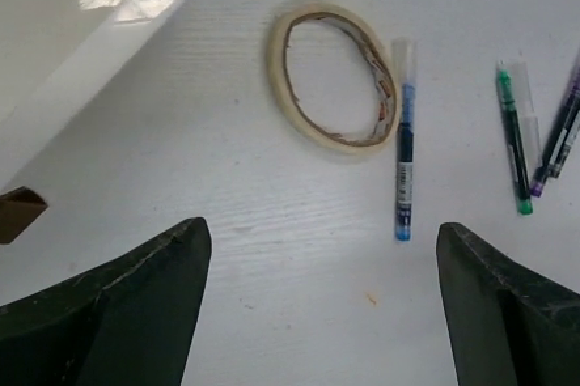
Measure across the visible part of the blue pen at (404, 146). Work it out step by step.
Physical size ~ 14.1 cm
Edge pixels: (404, 39), (404, 240)
Size in pixels = 240 - 39 = 201 px
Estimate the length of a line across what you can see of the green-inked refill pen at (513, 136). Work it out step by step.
Physical size ~ 11.9 cm
Edge pixels: (501, 65), (526, 214)
Size in pixels = sqrt((526 - 501)**2 + (214 - 65)**2) = 151 px
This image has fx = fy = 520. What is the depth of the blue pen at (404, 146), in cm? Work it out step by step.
Distance from the camera = focal length * physical size / size in pixels = 520 * 14.1 / 201 = 36.5 cm
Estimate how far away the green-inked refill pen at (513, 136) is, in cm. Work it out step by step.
Distance from the camera = focal length * physical size / size in pixels = 520 * 11.9 / 151 = 41.0 cm
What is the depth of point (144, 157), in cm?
30.9
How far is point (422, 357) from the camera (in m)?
0.403
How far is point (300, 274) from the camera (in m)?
0.356
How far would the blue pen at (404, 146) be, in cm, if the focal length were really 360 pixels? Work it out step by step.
Distance from the camera = focal length * physical size / size in pixels = 360 * 14.1 / 201 = 25.3 cm
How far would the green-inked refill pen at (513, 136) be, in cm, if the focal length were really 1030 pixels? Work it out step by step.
Distance from the camera = focal length * physical size / size in pixels = 1030 * 11.9 / 151 = 81.2 cm
